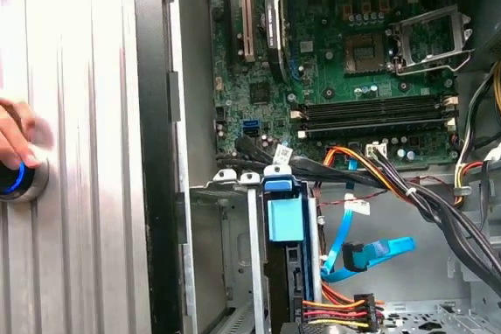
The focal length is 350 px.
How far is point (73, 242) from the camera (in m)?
0.41
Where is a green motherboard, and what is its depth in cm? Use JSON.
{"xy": [351, 72], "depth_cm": 35.5}
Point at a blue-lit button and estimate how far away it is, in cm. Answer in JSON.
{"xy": [17, 177], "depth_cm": 38.5}
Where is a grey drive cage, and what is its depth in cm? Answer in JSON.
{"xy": [228, 254], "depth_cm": 38.3}
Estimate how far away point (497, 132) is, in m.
0.35
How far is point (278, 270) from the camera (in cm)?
22.6
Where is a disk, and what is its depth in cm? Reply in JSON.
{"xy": [286, 285], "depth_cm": 22.5}
